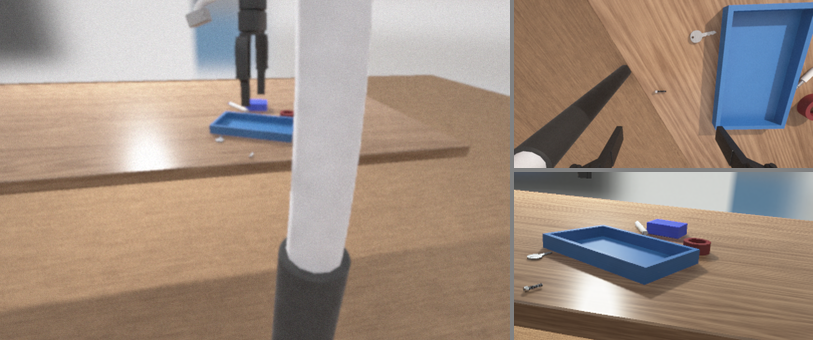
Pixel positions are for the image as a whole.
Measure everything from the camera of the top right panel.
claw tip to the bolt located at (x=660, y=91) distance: 12 cm
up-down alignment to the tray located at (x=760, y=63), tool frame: 6 cm up
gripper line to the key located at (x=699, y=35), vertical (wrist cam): 10 cm up
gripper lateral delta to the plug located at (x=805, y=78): 24 cm right
